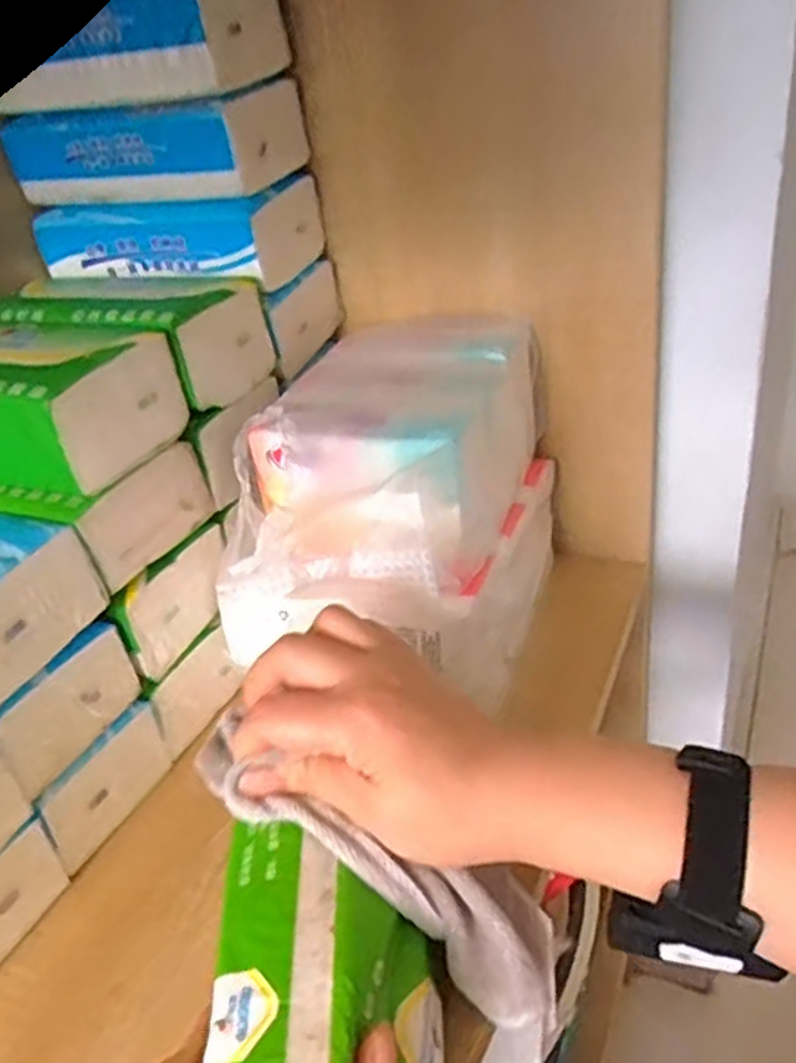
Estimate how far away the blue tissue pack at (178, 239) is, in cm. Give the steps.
Edges: (44, 266), (323, 228)
Physical span ≈ 19.2 cm
Apparent span = √((323 - 44)² + (266 - 228)²) = 282 px
Focal length ≈ 840 px
Depth = focal length · physical span / apparent span = 840 · 19.2 / 282 = 57.2 cm
